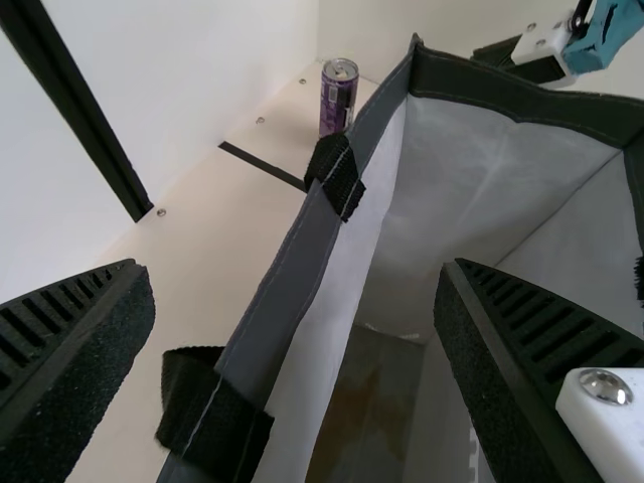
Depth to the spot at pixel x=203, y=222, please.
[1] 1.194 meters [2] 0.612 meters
2
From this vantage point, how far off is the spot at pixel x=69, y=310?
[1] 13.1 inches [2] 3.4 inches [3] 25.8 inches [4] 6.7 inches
2
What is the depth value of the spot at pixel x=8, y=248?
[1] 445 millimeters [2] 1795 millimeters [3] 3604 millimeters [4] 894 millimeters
1
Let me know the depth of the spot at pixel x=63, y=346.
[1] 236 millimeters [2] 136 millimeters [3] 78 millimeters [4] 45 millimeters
3
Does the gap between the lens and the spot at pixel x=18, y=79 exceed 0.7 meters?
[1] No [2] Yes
1
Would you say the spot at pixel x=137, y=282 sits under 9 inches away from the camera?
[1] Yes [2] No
1
